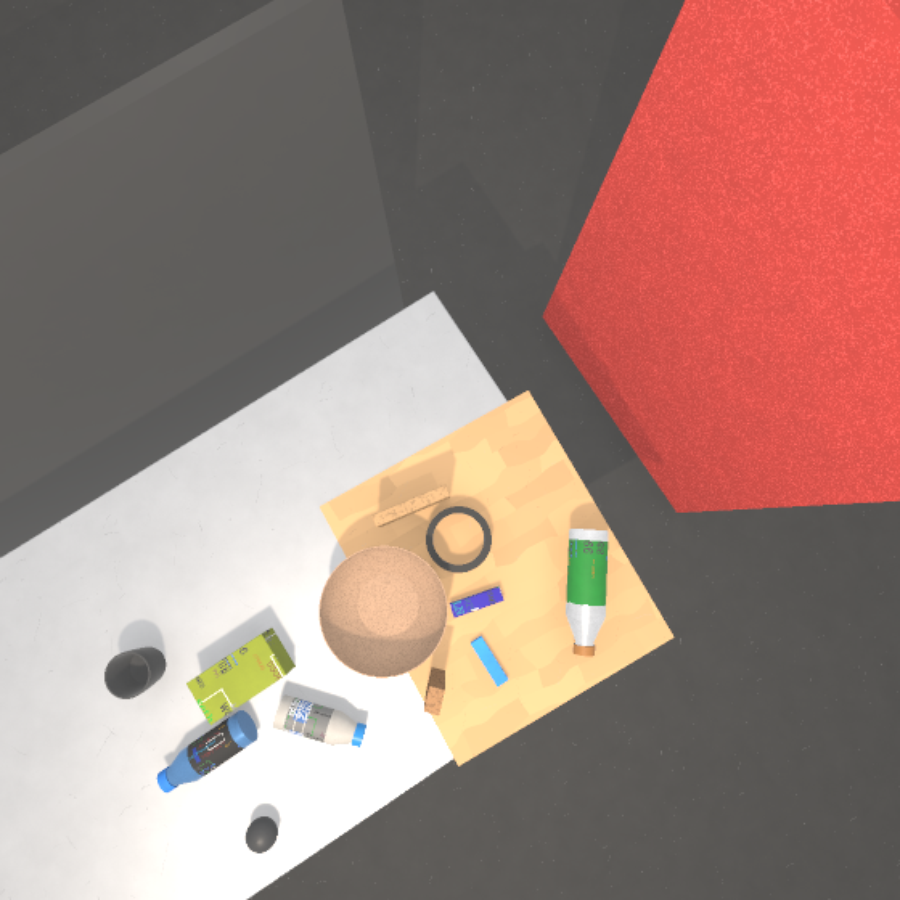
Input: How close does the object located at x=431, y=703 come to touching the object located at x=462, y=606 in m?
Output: 0.08 meters.
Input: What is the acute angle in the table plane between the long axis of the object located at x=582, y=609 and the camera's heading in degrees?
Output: 2 deg.
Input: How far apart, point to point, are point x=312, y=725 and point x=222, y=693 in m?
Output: 0.13 meters.
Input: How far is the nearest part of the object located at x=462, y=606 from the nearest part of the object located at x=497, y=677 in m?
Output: 0.04 meters.
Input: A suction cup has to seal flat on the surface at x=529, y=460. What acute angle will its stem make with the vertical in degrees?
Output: 0 deg.
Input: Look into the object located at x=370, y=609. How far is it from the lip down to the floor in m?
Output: 0.07 meters.
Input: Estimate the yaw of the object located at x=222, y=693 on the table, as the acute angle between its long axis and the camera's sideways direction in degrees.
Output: 33 deg.
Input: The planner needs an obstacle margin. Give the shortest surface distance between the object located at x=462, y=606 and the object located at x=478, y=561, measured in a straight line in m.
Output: 0.04 meters.
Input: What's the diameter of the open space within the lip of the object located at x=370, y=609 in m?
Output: 0.17 meters.
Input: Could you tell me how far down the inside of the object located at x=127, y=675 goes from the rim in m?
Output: 0.05 meters.
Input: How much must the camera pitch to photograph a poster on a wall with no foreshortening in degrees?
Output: 83 deg.
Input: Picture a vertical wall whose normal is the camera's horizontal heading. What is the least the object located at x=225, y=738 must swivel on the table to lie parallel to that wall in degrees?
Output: 34 deg.
